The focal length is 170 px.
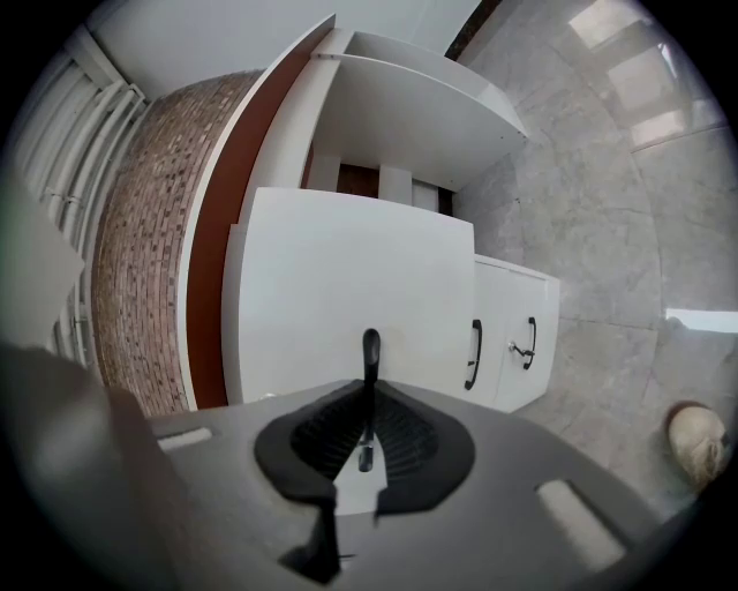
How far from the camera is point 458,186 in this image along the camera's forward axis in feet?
2.56

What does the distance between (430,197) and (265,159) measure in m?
0.86

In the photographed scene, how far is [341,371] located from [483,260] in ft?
0.96

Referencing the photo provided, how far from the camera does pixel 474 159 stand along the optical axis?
1.860 feet

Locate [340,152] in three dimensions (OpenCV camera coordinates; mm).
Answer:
(-122, -596, 619)

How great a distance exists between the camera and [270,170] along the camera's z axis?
21.0 centimetres

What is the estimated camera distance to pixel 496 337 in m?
0.28

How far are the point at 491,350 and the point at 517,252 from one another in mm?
466

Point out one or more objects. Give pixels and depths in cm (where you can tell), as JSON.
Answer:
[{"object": "key", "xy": [528, 352]}, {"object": "drawer", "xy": [347, 266], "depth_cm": 10.5}]

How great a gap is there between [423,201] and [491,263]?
70.5 cm

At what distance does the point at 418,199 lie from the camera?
825 mm

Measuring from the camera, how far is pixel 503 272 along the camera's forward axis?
288 millimetres

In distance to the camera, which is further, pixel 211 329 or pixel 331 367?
pixel 211 329

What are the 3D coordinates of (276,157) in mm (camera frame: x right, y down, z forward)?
(-146, -212, 212)

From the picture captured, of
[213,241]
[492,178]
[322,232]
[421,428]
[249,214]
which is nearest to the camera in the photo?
[421,428]

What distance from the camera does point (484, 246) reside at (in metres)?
0.67

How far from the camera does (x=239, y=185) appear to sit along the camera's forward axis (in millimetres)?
184

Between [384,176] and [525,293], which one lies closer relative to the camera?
[525,293]
